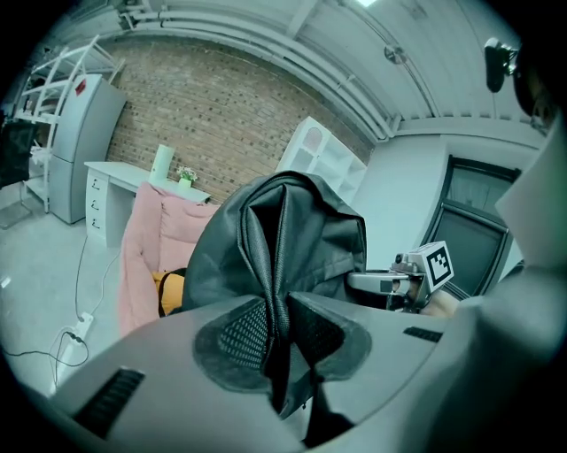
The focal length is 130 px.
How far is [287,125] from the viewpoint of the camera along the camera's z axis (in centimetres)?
133.4

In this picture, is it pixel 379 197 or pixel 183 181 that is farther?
pixel 379 197

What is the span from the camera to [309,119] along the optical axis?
1095mm

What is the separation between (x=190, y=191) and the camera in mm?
1119

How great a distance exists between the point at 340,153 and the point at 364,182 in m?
0.666

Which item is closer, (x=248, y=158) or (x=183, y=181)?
(x=183, y=181)

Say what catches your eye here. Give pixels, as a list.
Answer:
- backpack (292,239)
- yellow cushion (170,290)

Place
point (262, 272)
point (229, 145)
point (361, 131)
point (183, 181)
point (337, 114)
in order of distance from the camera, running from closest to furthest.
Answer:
point (262, 272), point (183, 181), point (229, 145), point (337, 114), point (361, 131)

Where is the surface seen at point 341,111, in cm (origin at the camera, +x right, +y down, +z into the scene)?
(83.3, -165.1, 142.7)

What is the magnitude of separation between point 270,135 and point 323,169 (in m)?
0.721

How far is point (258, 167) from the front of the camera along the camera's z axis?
143.0 centimetres

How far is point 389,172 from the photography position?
4.703 feet

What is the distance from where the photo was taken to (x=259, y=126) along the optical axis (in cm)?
126.0

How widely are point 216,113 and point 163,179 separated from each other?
88.6 centimetres

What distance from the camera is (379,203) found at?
1.463 m

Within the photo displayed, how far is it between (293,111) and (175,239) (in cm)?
174.9

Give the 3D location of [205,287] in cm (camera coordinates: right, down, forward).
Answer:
(-7.3, 5.6, 10.8)

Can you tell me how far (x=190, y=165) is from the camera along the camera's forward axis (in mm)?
1192
